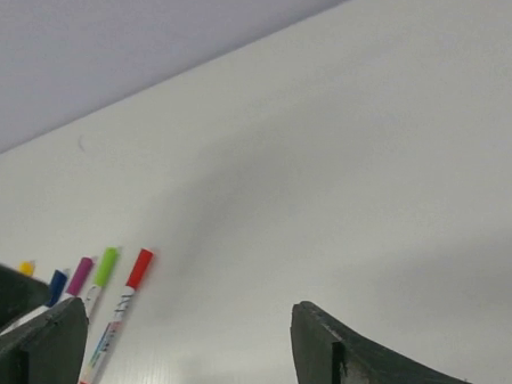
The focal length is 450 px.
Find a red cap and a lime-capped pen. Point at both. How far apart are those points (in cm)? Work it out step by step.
Red cap: at (145, 258), depth: about 42.4 cm
Lime-capped pen: at (110, 258), depth: about 44.8 cm
Difference across the image: about 3.9 cm
Depth difference = 44.8 - 42.4 = 2.4 cm
Total distance = sqrt(difference across the image^2 + depth difference^2) = sqrt(3.9^2 + 2.4^2) = 4.6 cm
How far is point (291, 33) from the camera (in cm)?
51.0
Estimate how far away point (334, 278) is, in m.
0.33
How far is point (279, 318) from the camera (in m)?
0.34
